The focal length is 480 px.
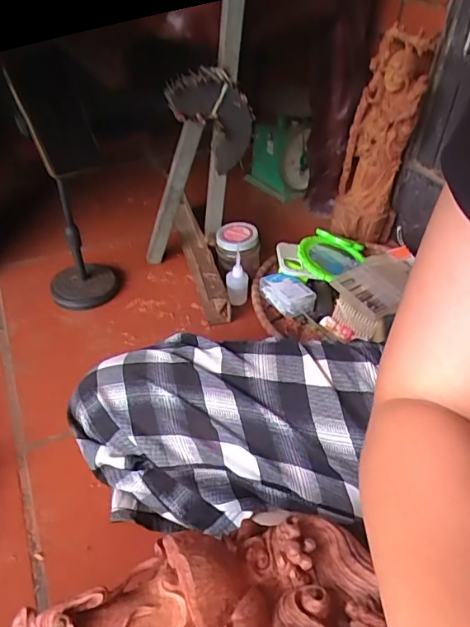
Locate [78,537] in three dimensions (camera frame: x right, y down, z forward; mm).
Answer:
(-168, 240, 516)

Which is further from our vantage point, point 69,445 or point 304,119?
point 304,119

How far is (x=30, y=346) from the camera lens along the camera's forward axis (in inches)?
28.01

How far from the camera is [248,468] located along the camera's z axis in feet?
1.46

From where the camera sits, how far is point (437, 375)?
251 mm

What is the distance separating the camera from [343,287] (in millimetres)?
720

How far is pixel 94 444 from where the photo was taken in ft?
1.60

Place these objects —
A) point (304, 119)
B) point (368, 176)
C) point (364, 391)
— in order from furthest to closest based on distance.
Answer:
point (304, 119)
point (368, 176)
point (364, 391)

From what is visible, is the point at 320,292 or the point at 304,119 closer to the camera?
the point at 320,292

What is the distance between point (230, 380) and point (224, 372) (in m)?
0.01

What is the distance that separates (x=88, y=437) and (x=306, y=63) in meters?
0.68

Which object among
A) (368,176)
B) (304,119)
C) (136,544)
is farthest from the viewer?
(304,119)

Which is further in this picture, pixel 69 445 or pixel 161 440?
pixel 69 445

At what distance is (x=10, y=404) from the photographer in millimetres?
627

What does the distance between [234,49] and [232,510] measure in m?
0.58

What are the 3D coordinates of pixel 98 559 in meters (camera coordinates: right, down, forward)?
(-0.143, 0.259, 0.506)

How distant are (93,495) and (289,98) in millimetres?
748

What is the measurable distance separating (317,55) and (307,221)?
32.5 cm

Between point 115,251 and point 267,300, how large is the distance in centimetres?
31.2

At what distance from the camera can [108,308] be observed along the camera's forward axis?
30.42 inches

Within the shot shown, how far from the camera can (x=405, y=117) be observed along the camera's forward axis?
0.76m

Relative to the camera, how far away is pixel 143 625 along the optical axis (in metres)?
0.28

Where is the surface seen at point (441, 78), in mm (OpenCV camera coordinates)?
(325, -369, 757)
